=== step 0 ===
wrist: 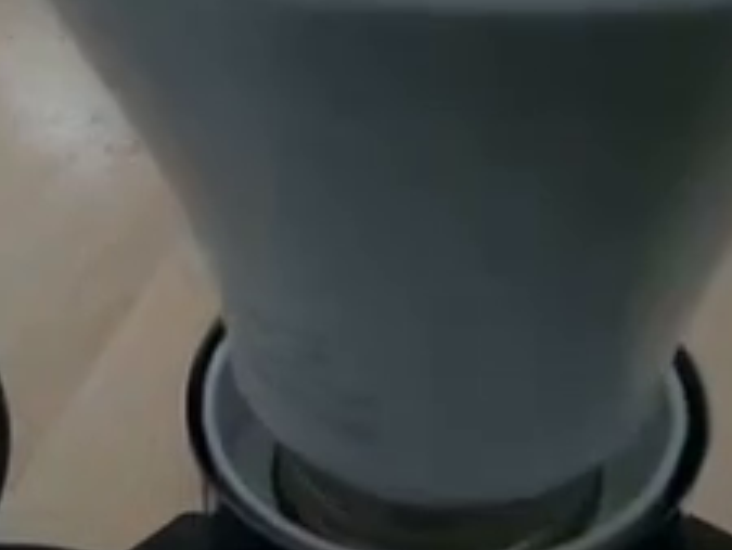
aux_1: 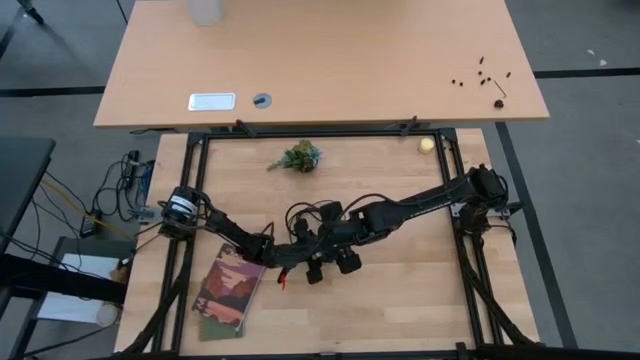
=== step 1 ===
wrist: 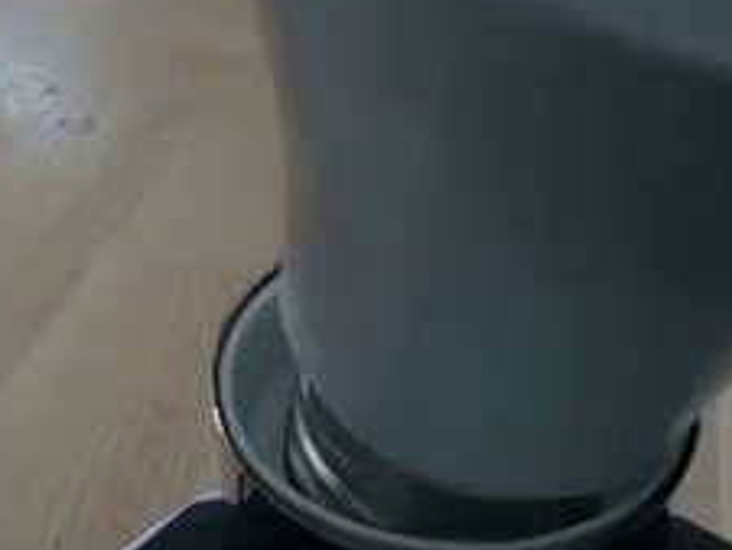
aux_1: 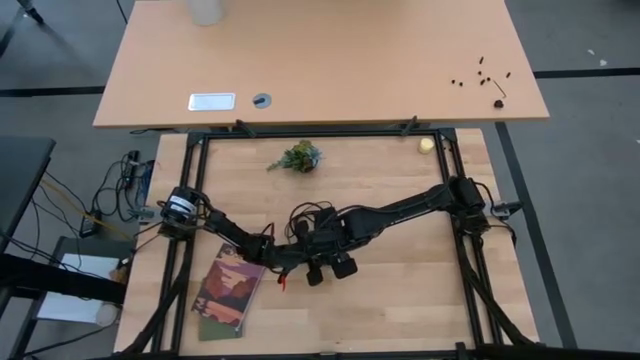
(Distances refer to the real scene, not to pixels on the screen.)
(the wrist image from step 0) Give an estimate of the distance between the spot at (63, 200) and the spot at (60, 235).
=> 1.6 centimetres
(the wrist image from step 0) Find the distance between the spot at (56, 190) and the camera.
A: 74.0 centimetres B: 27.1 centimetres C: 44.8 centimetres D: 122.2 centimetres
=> B
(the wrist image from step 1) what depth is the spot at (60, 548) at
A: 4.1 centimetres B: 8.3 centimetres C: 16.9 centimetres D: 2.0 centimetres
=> C
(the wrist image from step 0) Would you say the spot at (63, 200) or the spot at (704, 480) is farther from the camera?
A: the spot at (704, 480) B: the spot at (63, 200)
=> B
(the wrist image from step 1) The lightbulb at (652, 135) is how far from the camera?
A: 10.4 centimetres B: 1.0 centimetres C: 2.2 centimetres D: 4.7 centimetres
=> D
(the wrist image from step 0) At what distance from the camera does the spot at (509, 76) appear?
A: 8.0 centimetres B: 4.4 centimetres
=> B
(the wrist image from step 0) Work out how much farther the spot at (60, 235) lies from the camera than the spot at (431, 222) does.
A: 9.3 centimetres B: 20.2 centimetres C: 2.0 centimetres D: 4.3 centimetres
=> B
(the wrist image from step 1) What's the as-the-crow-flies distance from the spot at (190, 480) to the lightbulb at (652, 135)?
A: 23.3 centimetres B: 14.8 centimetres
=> B
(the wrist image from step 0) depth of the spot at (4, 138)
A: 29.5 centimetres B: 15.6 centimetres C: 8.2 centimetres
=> A
